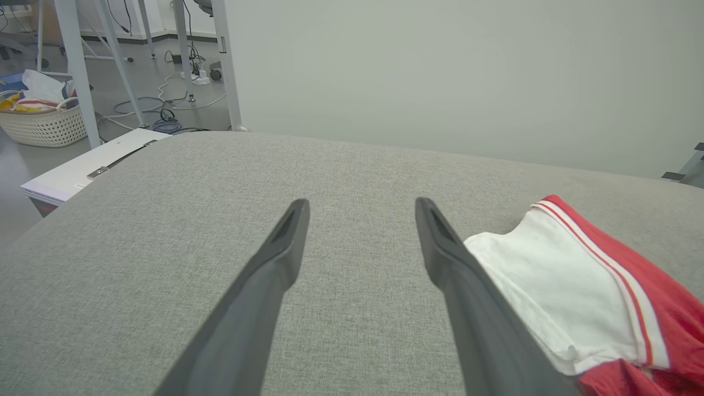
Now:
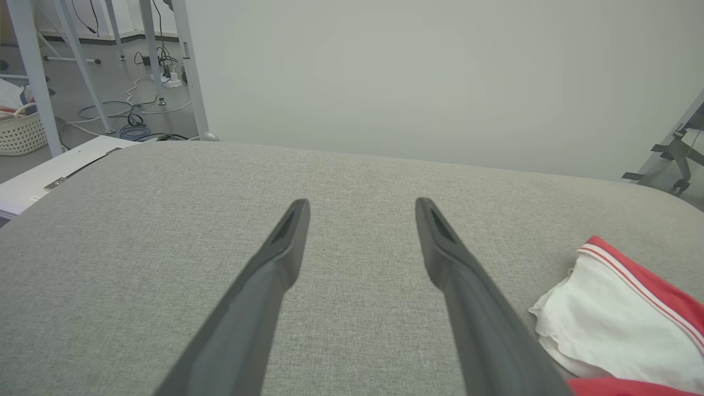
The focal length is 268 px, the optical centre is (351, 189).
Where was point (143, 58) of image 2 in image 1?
[173, 57]
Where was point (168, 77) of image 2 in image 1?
[197, 74]
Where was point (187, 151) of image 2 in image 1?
[228, 140]
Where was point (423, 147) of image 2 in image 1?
[454, 142]
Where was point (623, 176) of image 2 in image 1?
[664, 175]
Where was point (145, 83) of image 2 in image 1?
[175, 80]
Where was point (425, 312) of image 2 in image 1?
hidden
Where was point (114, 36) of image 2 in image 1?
[146, 36]
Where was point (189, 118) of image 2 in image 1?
[218, 113]
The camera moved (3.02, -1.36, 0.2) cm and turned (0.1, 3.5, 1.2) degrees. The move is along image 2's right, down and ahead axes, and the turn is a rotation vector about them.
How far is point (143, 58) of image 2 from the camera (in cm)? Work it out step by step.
Same point in image 1: (173, 57)
Lens distortion: small
With the camera's turn undone = (173, 57) rotated by (-0.1, -3.5, -1.2) degrees = (146, 56)
Parallax in x = 146 − 143 = 3 px, too small to triangulate
Depth by eye ≈ 194.6 cm
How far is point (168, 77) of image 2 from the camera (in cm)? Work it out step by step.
Same point in image 1: (197, 74)
Lens distortion: small
With the camera's turn undone = (197, 74) rotated by (-0.1, -3.5, -1.2) degrees = (172, 74)
Parallax in x = 172 − 168 = 4 px, too small to triangulate
Depth by eye ≈ 163.5 cm
